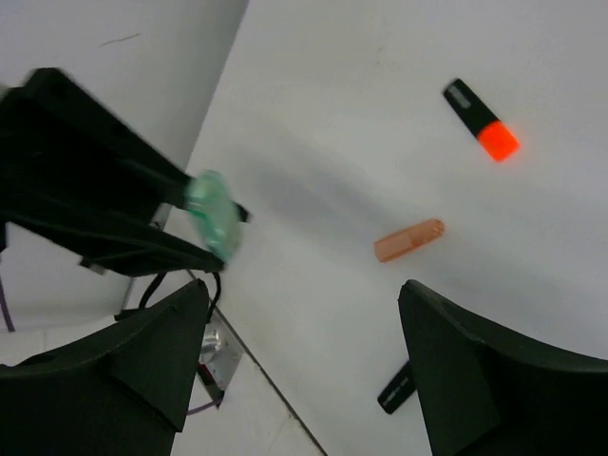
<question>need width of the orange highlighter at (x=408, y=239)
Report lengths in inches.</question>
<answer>1in</answer>
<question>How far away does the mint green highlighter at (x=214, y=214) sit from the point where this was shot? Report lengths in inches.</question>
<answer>8in</answer>
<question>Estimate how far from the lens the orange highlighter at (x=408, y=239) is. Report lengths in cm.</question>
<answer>42cm</answer>
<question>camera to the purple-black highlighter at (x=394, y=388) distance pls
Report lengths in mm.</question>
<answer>412mm</answer>
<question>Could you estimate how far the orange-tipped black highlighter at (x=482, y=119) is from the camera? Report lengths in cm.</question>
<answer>37cm</answer>
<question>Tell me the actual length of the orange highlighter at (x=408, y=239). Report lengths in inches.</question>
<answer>3in</answer>
